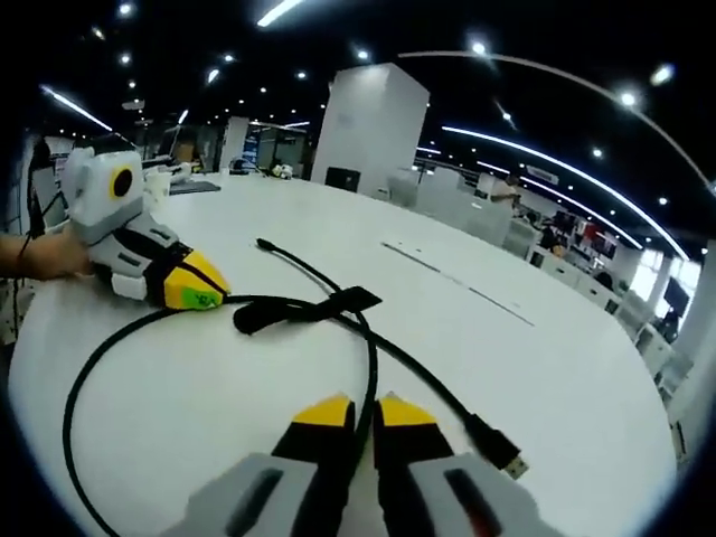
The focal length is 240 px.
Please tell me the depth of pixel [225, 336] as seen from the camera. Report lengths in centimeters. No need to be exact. Around 15 cm
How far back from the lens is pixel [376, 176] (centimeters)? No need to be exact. Around 285 cm
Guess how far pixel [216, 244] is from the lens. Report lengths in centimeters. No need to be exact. Around 28 cm
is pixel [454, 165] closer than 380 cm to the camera No
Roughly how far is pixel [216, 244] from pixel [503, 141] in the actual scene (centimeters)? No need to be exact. Around 533 cm
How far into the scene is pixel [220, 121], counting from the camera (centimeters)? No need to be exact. Around 437 cm
